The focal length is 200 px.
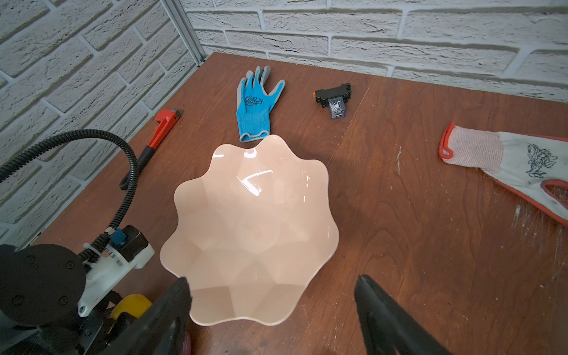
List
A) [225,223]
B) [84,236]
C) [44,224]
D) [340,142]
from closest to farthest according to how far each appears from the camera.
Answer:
[225,223] < [340,142] < [84,236] < [44,224]

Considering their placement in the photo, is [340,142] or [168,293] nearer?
[168,293]

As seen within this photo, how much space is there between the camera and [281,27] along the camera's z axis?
0.486 metres

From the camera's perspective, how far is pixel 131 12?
0.536 metres

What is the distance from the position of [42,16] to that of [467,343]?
861 millimetres

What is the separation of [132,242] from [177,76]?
60.3 centimetres

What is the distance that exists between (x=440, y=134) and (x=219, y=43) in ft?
2.091

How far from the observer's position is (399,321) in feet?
0.216

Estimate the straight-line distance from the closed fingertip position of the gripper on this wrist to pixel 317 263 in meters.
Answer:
0.157

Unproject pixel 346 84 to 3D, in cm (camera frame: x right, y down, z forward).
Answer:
(15.2, -17.2, 41.4)

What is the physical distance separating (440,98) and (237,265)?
1.485 feet

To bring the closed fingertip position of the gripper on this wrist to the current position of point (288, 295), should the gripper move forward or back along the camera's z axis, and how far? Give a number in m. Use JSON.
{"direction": "forward", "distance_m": 0.132}

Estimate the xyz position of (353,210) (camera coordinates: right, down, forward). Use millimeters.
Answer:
(126, 54, 310)

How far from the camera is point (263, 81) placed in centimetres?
50.0

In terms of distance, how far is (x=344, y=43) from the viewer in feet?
1.431

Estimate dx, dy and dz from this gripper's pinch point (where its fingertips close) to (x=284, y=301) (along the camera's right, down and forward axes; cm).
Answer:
(1.4, 8.3, 12.9)

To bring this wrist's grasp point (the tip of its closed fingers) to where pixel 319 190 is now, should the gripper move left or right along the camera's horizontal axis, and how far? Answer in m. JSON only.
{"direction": "right", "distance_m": 0.067}

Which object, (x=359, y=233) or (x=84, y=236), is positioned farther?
(x=84, y=236)

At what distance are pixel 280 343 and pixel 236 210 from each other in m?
0.186

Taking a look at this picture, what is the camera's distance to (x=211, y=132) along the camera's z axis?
0.481m

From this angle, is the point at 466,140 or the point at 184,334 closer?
the point at 184,334

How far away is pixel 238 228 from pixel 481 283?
0.322m

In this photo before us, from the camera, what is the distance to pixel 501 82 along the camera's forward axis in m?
0.342

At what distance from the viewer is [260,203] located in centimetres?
34.5

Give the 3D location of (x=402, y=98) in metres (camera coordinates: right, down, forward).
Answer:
(0.255, -0.137, 0.391)

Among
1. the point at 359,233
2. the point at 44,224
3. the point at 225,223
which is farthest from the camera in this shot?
the point at 44,224

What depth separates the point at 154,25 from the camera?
590 mm
